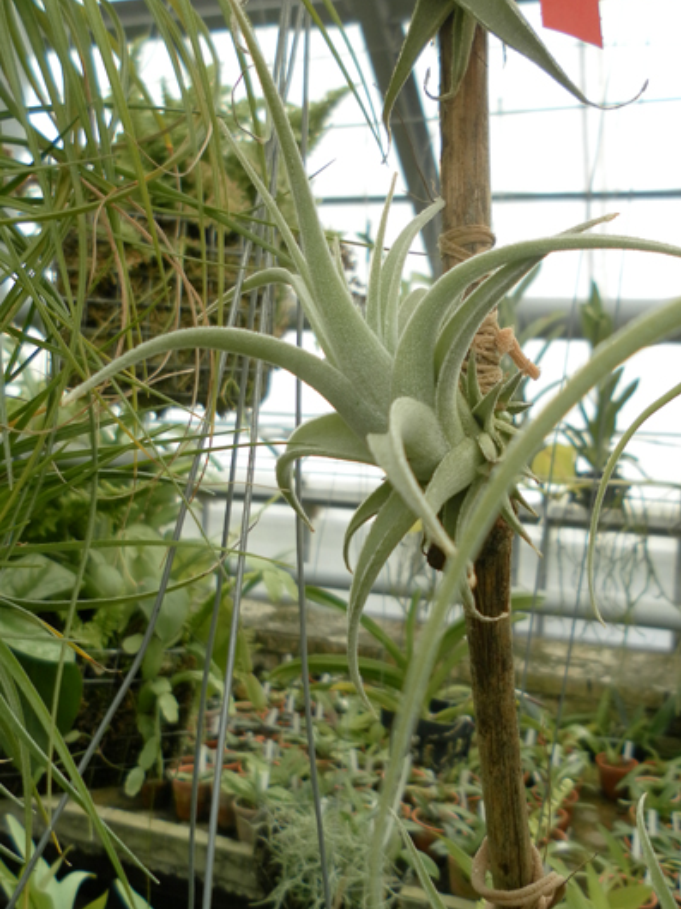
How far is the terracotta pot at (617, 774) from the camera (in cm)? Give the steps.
Edge pixels: (604, 752), (604, 797)
True size ≈ 10.2 cm
Apparent size = 797 - 752 = 45 px
Focal length ≈ 830 px
Depth = focal length * true size / apparent size = 830 * 10.2 / 45 = 188.1 cm
